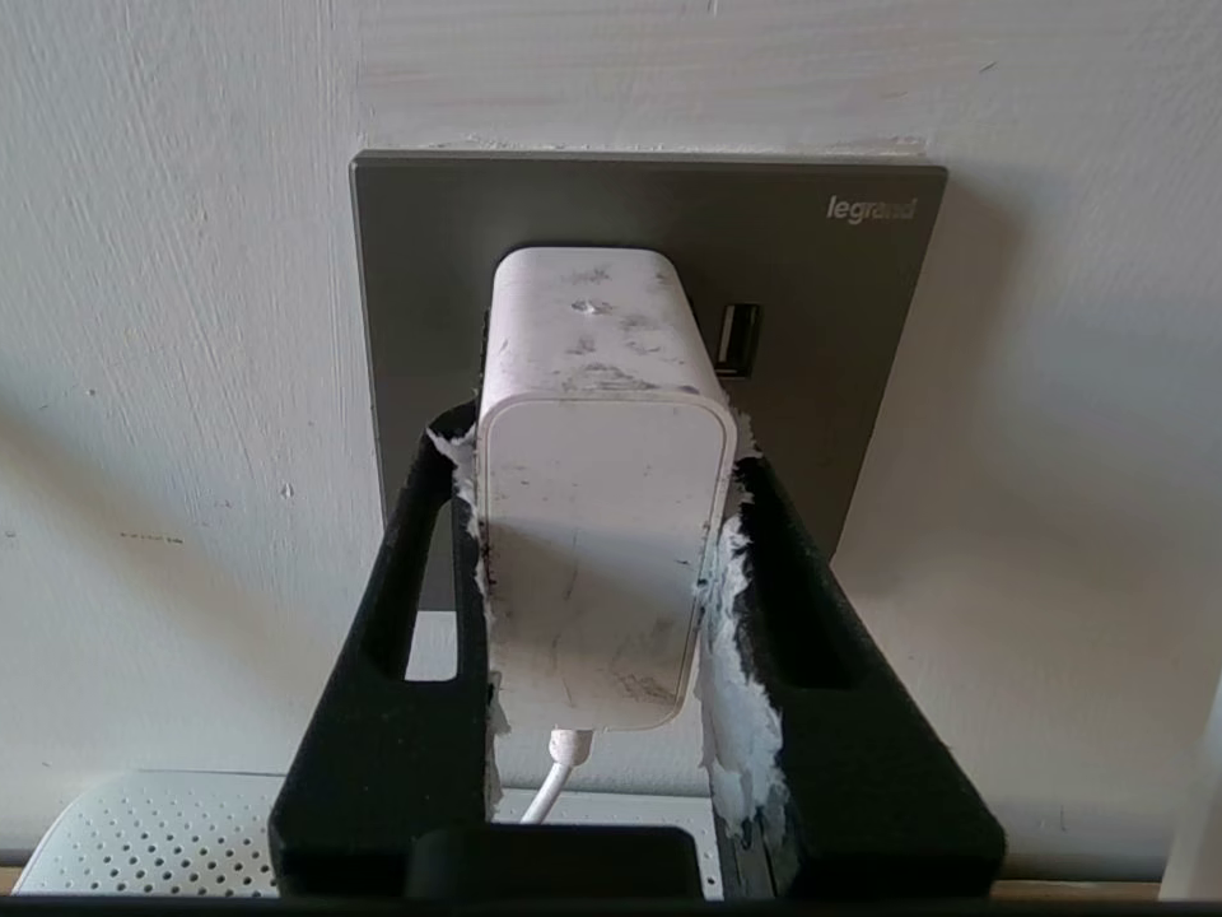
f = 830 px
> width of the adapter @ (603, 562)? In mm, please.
That'd be about 35 millimetres.
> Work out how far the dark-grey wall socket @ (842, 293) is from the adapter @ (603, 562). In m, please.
~0.065 metres
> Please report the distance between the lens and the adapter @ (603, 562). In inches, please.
The depth is 4.2 inches.
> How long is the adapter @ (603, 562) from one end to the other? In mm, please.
About 74 millimetres.
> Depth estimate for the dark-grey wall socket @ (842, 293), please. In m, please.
Around 0.135 metres.
